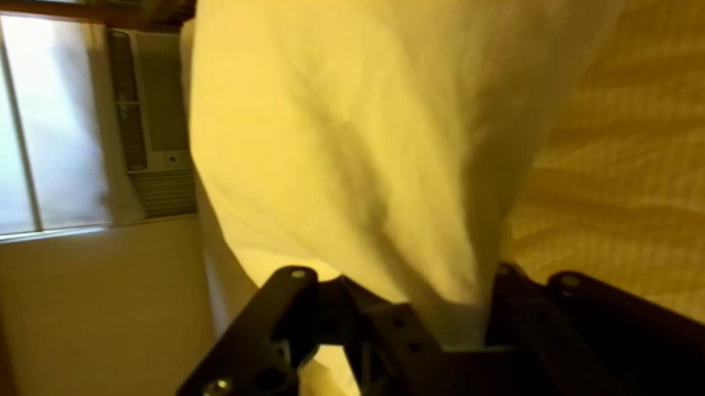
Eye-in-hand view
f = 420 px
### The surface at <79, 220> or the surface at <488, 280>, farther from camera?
Farther: the surface at <79, 220>

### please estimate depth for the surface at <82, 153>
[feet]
Roughly 4.5 ft from the viewpoint.

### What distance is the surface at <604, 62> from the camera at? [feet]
Looks like 0.9 ft.

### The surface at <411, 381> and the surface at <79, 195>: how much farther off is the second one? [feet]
Around 4.3 ft, I think.

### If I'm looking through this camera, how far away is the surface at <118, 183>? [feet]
That's 4.7 ft.

